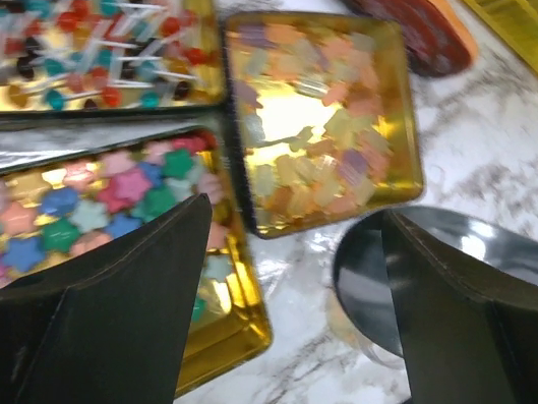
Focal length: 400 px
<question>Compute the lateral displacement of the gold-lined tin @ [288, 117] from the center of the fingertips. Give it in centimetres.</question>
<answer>It's 1 cm left.</answer>
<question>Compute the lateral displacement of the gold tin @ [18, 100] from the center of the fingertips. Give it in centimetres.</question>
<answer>It's 18 cm left.</answer>
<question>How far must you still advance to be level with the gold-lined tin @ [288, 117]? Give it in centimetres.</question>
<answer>Roughly 18 cm ahead of the tips.</answer>
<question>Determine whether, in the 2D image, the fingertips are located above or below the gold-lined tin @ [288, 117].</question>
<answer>In the 2D image, the fingertips are below the gold-lined tin @ [288, 117].</answer>
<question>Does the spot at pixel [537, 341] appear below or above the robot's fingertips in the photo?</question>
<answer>The spot at pixel [537, 341] appears below the robot's fingertips in the photo.</answer>
